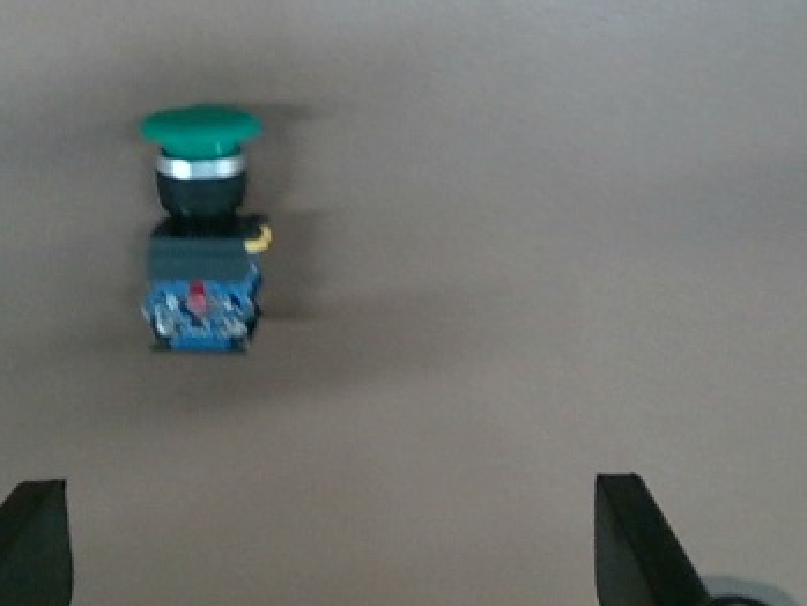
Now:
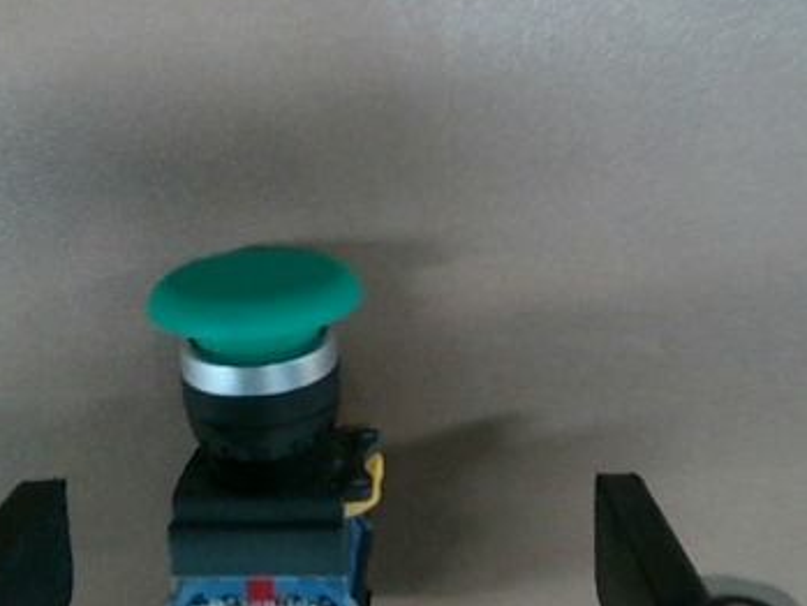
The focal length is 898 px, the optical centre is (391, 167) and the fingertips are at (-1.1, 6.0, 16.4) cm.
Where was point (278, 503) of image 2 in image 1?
[209, 241]
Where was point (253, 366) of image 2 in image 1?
[197, 161]
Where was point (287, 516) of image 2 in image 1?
[215, 249]
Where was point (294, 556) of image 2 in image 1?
[217, 271]
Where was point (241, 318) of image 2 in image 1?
[191, 133]
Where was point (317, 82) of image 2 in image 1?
[240, 10]
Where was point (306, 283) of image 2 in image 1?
[229, 119]
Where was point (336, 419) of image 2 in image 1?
[243, 200]
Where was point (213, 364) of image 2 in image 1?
[173, 159]
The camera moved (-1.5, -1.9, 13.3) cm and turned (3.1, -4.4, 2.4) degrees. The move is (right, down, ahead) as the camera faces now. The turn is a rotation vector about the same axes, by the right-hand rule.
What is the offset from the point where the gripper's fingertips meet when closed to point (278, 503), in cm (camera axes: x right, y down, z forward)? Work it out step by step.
In image 1: (209, 241)
Lens distortion: small
Without the rotation = (209, 241) rotated by (-3.1, 4.4, -2.4) degrees = (283, 295)
Disparity in y = 295 - 503 = -208 px
Pixels from centre = 295 - 167 = 128 px
Depth = (focal length · move down - pixels from centre · move ahead) / disparity = (898 · (-1.9) - 128 · 13.3) / (-208) = (-1706.2 - 1702.4) / (-208) = -3408.6 / (-208) = 16.4 cm
Right of the camera = (x - centre x) · depth / focal length = (278 - 391) · 16.4 / 898 = -2.1 cm
Down from the camera = (y - centre y) · depth / focal length = (503 - 167) · 16.4 / 898 = 6.1 cm
Offset = (right, down, depth) - fingertips = (-2.1, 6.1, 16.4) - (-1.1, 6.0, 16.4) = (-1.0, 0.1, 0.0) cm
Is that point where the fingertips would close? yes
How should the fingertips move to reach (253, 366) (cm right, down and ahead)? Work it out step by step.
In image 1: (197, 161)
Lens distortion: small
Without the rotation = (197, 161) rotated by (-3.1, 4.4, -2.4) degrees = (269, 216)
Disparity in y = 216 - 366 = -150 px
Pixels from centre = 216 - 167 = 49 px
Depth = (focal length · move down - pixels from centre · move ahead) / disparity = (898 · (-1.9) - 49 · 13.3) / (-150) = (-1706.2 - 651.7) / (-150) = -2357.9 / (-150) = 15.7 cm
Right of the camera = (x - centre x) · depth / focal length = (253 - 391) · 15.7 / 898 = -2.4 cm
Down from the camera = (y - centre y) · depth / focal length = (366 - 167) · 15.7 / 898 = 3.5 cm
Offset = (right, down, depth) - fingertips = (-2.4, 3.5, 15.7) - (-1.1, 6.0, 16.4) = (-1.3, -2.5, -0.7) cm
Is that point where the fingertips would close? no
